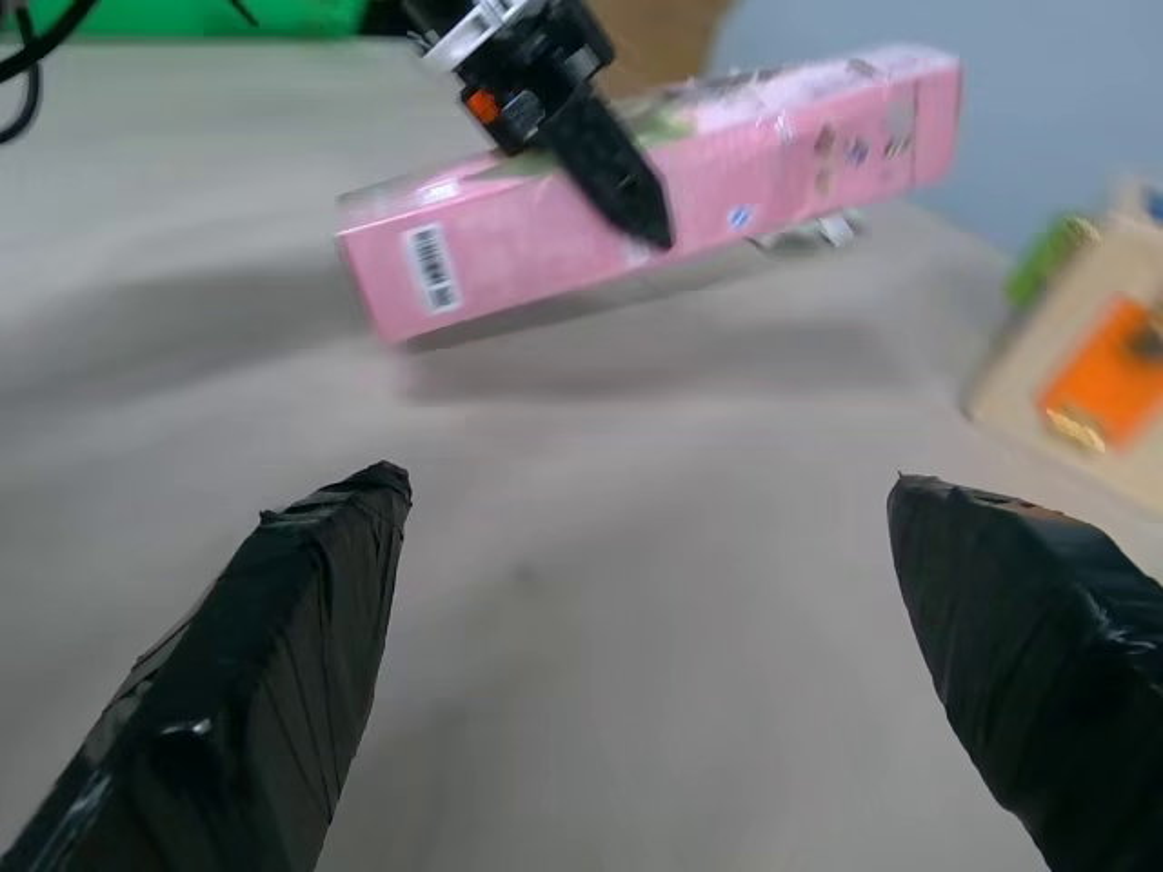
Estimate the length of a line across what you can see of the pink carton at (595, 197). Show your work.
Physical span ≈ 26.5 cm
Endpoints: (352, 270), (960, 89)
Span in pixels = √((960 − 352)² + (270 − 89)²) = 634 px
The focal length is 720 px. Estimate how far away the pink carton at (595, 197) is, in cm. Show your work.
Distance = focal length × physical span ÷ span in pixels = 720 × 26.5 ÷ 634 = 30.1 cm
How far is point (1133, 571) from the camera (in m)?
0.065
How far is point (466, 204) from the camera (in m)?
0.279
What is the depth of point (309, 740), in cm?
6.7
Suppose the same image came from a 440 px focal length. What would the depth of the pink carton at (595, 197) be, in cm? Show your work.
Distance = focal length × physical span ÷ span in pixels = 440 × 26.5 ÷ 634 = 18.4 cm
